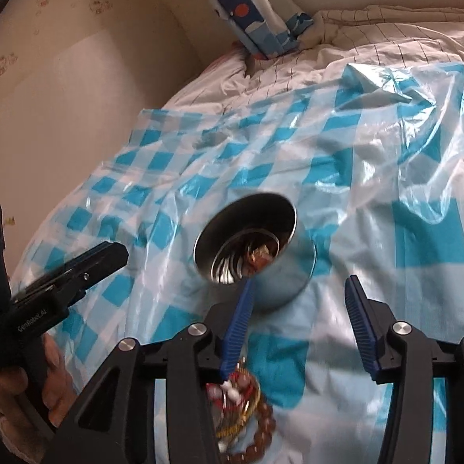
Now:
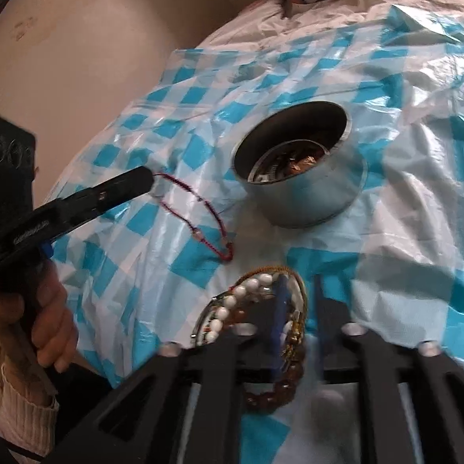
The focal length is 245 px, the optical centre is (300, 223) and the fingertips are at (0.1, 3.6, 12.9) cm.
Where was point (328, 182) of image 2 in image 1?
[280, 276]
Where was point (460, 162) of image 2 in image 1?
[399, 249]
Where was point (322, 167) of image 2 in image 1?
[273, 265]
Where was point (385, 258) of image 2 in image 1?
[330, 345]
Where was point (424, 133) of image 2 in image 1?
[368, 221]
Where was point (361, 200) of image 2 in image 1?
[311, 288]
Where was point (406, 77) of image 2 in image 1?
[356, 150]
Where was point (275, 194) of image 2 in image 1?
[234, 289]
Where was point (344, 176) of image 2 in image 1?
[295, 266]
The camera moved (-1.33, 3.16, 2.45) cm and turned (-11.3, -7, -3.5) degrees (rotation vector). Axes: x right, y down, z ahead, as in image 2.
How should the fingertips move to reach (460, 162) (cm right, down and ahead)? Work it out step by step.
Same point in image 1: (399, 249)
Lens distortion: too large to triangulate
Depth by eye ≈ 13.0 cm
Right of the camera ≈ 10.3 cm
Down from the camera ≈ -4.0 cm
From the fingertips = (right, down, depth) - fingertips = (10.3, -4.0, 13.0) - (0.1, 3.6, 12.9) = (10.2, -7.6, 0.1) cm
Between the fingers? no
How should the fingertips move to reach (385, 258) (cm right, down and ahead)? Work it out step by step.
Same point in image 1: (330, 345)
Lens distortion: too large to triangulate
Depth by eye ≈ 13.3 cm
Right of the camera ≈ 4.9 cm
Down from the camera ≈ 2.0 cm
From the fingertips = (right, down, depth) - fingertips = (4.9, 2.0, 13.3) - (0.1, 3.6, 12.9) = (4.8, -1.6, 0.4) cm
Between the fingers? maybe
